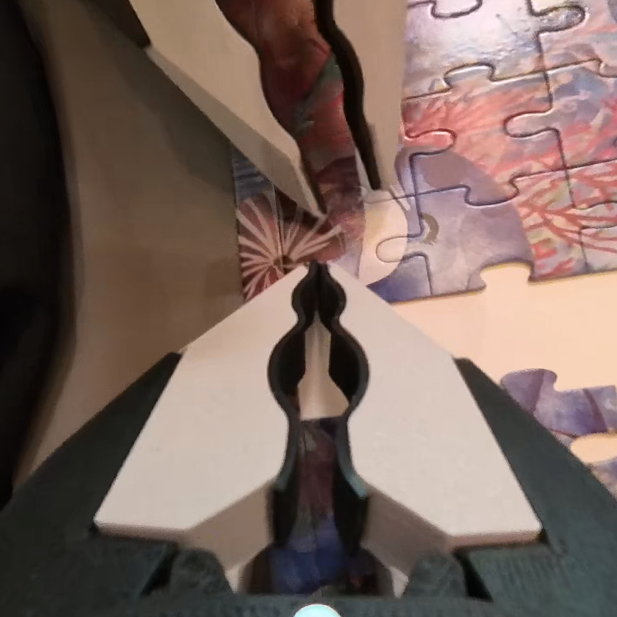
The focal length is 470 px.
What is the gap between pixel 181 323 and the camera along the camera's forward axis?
0.546 feet

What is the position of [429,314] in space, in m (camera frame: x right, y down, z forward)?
(0.039, 0.002, 0.150)

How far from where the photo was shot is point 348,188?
0.528ft

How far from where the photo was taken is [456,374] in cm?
9.0

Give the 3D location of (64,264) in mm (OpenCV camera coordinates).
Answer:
(-90, -16, 178)

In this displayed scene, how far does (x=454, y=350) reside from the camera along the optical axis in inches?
5.80

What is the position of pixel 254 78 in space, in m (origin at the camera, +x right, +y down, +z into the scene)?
(-0.013, -0.058, 0.120)

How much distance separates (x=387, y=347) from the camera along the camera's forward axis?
97 mm

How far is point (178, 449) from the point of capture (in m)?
0.075

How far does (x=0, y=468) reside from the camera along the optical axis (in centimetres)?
16.1

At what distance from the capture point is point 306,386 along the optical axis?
6.09 inches

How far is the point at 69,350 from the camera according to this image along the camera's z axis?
0.569 feet
